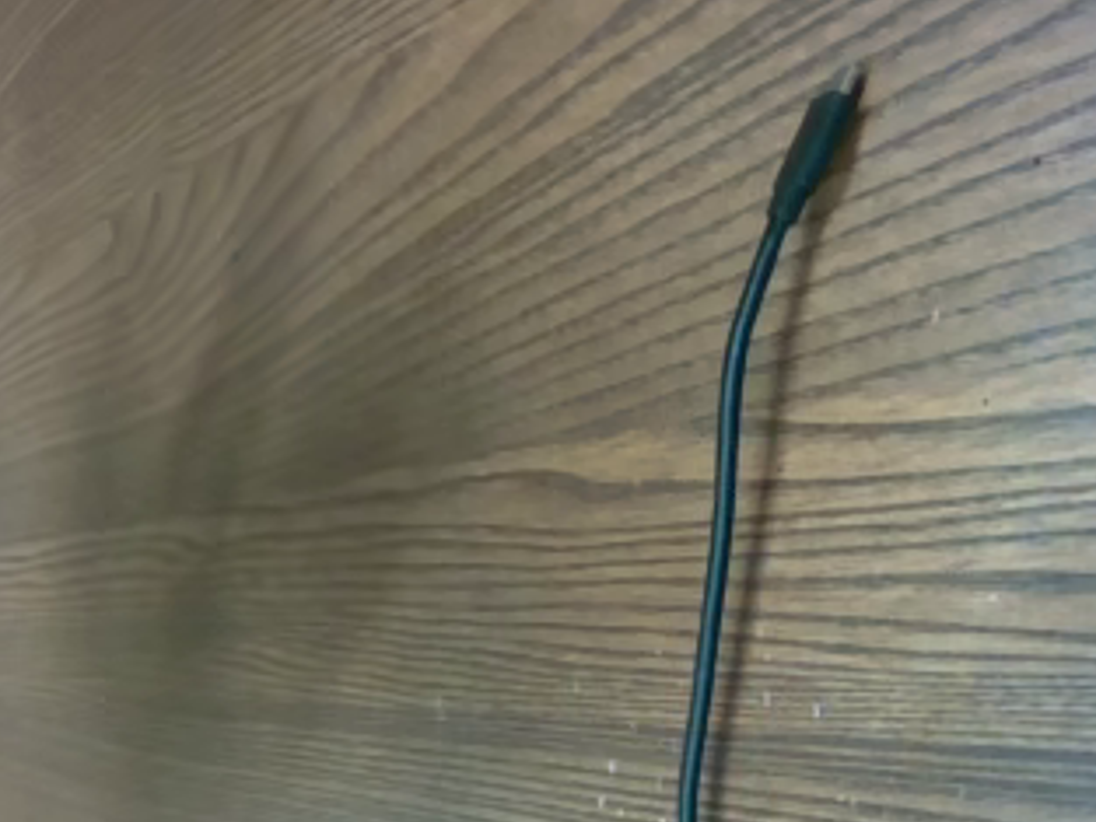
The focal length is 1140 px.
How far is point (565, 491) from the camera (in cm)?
29.7
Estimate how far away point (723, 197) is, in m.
0.254
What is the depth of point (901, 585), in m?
0.234
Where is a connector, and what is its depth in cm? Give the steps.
Pixel: (828, 117)
Opposite edges: (775, 225), (855, 66)
Size in pixels = sqrt((855 - 775)^2 + (225 - 66)^2) = 178 px
Real size ≈ 3.6 cm
Distance from the camera = focal length * real size / size in pixels = 1140 * 3.6 / 178 = 23.1 cm
